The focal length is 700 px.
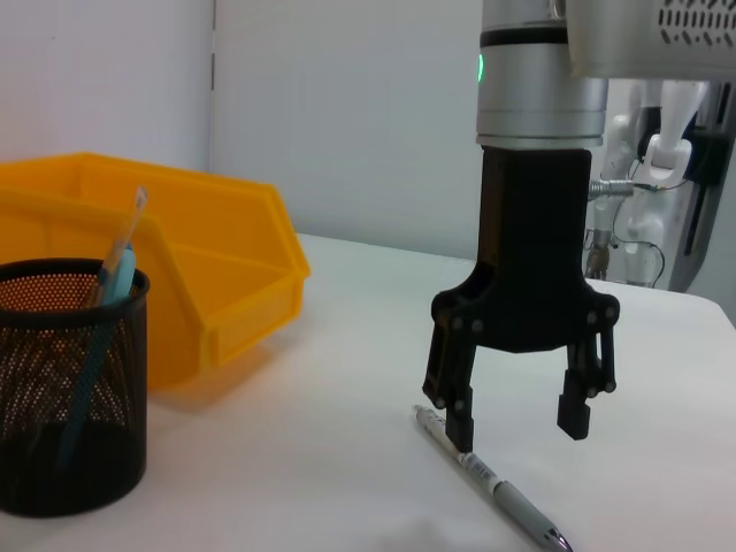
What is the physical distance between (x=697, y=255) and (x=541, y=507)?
5.838ft

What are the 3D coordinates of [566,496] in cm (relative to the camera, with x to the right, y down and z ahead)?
(11.2, 11.8, 38.4)

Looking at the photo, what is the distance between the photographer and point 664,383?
53.5 centimetres

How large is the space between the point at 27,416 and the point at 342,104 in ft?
1.969

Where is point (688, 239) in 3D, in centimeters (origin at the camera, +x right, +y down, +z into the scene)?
(89.5, -10.8, 192.9)

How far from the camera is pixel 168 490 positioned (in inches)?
14.03

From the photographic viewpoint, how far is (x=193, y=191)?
53.8 centimetres

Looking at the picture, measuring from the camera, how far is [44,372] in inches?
12.24

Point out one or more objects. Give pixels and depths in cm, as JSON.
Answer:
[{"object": "pen", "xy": [492, 477], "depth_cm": 37.5}]

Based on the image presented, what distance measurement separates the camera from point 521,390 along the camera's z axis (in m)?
0.502

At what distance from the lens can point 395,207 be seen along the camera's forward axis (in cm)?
85.2

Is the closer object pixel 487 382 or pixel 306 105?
pixel 487 382

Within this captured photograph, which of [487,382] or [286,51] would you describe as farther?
[286,51]

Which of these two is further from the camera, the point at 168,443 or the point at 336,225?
the point at 336,225

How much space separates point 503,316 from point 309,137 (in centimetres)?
59.6

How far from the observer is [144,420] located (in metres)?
0.360

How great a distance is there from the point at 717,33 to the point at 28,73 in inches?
19.17

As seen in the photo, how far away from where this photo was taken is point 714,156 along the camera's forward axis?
6.041 ft
